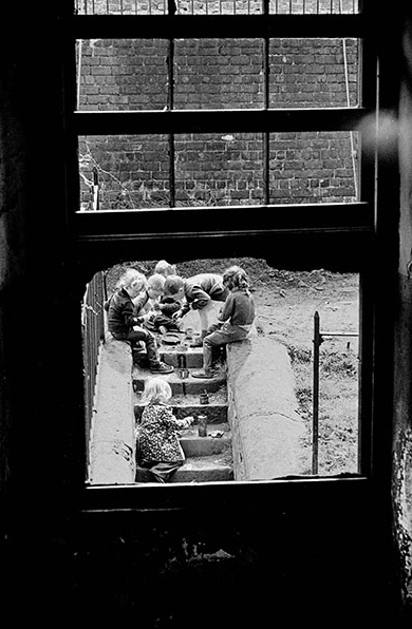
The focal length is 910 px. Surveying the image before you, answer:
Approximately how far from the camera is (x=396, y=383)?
380 centimetres

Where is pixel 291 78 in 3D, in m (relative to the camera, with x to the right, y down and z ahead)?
(0.42, -1.18, 4.51)

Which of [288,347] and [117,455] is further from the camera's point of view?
[288,347]

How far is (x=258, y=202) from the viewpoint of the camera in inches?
249

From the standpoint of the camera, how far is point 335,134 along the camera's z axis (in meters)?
5.34

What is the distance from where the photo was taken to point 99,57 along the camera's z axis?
453cm

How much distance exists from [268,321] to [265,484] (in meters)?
7.72

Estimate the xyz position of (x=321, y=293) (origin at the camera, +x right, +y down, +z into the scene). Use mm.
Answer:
(1571, -280, 12399)

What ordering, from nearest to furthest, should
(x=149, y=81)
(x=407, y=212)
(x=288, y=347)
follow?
(x=407, y=212)
(x=149, y=81)
(x=288, y=347)

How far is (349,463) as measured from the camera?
7.88m

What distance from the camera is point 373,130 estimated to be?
3677 mm

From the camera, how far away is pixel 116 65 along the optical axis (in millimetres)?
4330

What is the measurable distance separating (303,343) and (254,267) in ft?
7.77

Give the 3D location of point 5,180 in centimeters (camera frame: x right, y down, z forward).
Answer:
(-74, -49, 337)

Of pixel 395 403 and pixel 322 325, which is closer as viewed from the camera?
pixel 395 403

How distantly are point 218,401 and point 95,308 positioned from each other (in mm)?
1668

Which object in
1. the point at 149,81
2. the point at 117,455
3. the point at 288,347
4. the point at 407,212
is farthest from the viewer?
the point at 288,347

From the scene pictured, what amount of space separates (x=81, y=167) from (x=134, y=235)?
292 centimetres

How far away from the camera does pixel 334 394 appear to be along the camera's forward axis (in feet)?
31.3

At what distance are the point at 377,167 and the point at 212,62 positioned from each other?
3.98 feet

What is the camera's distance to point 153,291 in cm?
1045

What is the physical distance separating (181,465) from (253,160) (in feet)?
10.5

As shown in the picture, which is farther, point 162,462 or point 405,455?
point 162,462
